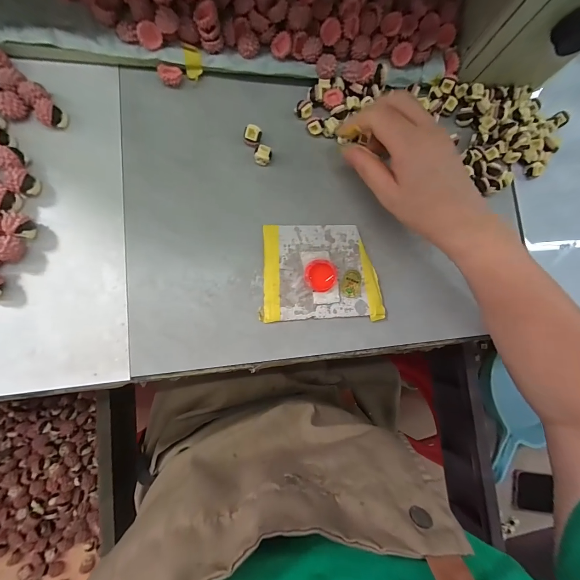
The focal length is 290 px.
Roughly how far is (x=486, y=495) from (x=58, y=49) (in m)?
0.796

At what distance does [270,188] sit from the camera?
27.6 centimetres

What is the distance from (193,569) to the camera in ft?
0.501

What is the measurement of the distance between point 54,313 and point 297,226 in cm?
22.1

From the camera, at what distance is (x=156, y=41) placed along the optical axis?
0.250 meters

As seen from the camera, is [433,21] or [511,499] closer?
[433,21]

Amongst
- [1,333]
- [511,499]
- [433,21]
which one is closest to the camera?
[1,333]

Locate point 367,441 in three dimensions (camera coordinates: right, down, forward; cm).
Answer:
(6.9, 13.6, 25.7)

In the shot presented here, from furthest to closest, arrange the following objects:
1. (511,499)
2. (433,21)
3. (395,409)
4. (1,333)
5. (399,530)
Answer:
(511,499), (395,409), (433,21), (1,333), (399,530)

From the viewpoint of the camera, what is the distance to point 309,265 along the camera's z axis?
0.873ft

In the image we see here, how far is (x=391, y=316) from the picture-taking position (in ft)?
0.910

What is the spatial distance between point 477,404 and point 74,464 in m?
0.671

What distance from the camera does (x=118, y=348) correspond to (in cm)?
24.1

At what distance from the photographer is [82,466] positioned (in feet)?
1.509

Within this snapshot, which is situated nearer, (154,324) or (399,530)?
(399,530)

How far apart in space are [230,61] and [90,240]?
0.681 feet

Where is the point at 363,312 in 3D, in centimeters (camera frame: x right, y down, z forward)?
(7.0, 2.2, 27.2)

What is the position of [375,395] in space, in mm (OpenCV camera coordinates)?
(125, 153, 417)

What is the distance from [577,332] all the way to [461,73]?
0.270m

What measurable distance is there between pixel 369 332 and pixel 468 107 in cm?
26.0

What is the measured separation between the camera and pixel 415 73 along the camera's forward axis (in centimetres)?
29.7

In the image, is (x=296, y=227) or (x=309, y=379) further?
(x=309, y=379)

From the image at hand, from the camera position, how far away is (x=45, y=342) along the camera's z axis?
23.5 centimetres
